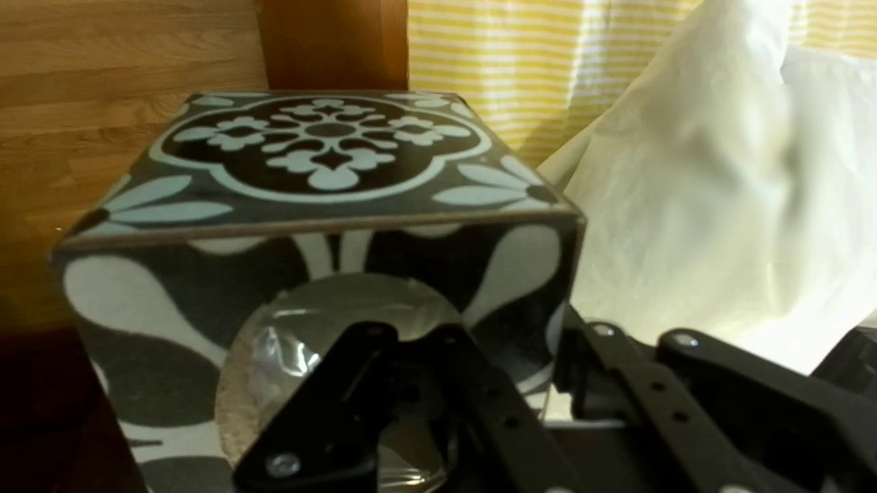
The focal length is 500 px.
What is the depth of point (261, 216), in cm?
11.2
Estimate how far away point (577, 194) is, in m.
0.31
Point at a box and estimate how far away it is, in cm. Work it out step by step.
Position in the image: (293, 189)
Endpoints: (82, 335), (545, 183)
Size in the image = √((545 - 82)² + (335 - 183)²) = 487 px
Real size ≈ 11.5 cm
Depth = focal length × real size / size in the image = 500 × 11.5 / 487 = 11.8 cm
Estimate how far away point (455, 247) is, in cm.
11.9
